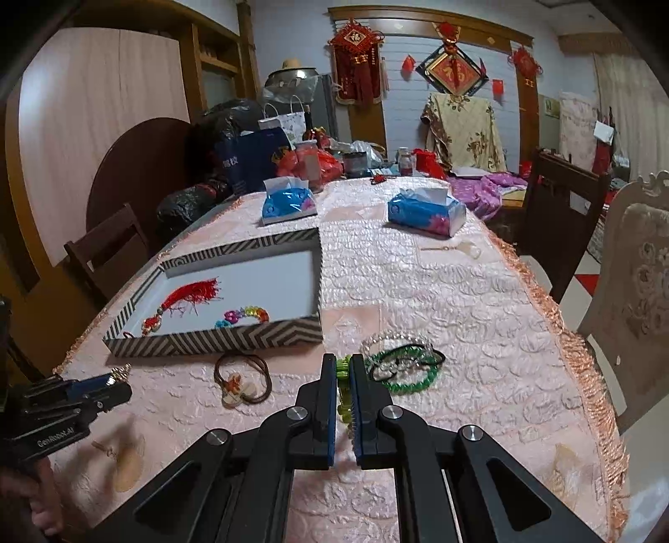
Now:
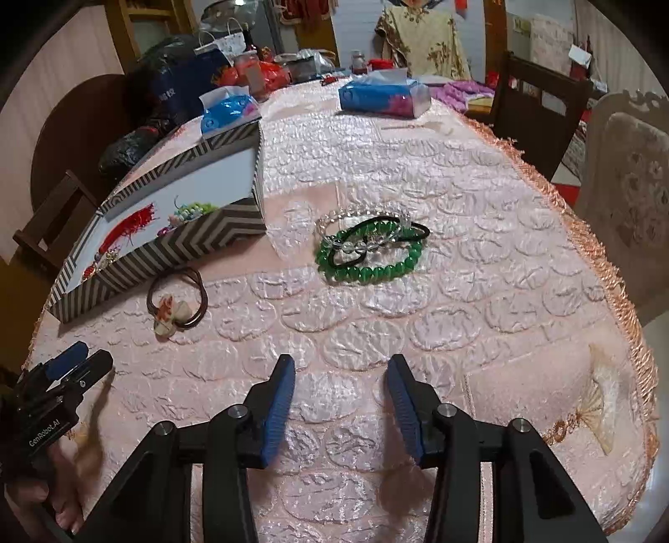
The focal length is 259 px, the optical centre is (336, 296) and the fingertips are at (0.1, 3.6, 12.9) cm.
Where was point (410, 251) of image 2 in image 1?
[428, 373]
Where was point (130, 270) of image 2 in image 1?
[201, 342]
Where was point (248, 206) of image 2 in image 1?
[313, 321]
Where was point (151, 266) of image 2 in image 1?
[221, 345]
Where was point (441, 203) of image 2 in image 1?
[459, 332]
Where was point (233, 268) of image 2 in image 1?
[294, 366]
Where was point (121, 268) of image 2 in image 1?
[194, 338]
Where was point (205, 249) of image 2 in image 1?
[271, 344]
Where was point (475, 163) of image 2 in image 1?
[493, 290]
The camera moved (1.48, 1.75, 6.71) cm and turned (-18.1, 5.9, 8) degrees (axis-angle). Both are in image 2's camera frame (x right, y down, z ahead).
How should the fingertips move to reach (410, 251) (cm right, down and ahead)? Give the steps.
Same point in image 1: (428, 373)
Lens distortion: too large to triangulate
Depth by eye: about 16.2 cm
Right of the camera: about 4.8 cm
Down from the camera: about -3.0 cm
From the fingertips = (right, down, depth) - fingertips = (4.8, -3.0, 16.2) - (0.1, 3.6, 12.9) = (4.7, -6.6, 3.3) cm
Between the fingers? no
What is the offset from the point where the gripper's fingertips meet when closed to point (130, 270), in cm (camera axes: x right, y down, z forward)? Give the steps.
Same point in image 1: (201, 342)
Lens distortion: too large to triangulate
Depth by eye: about 17.7 cm
Right of the camera: about -18.6 cm
Down from the camera: about -2.4 cm
From the fingertips = (right, down, depth) - fingertips = (-18.6, -2.4, 17.7) - (0.1, 3.6, 12.9) = (-18.7, -6.0, 4.8) cm
Between the fingers? no
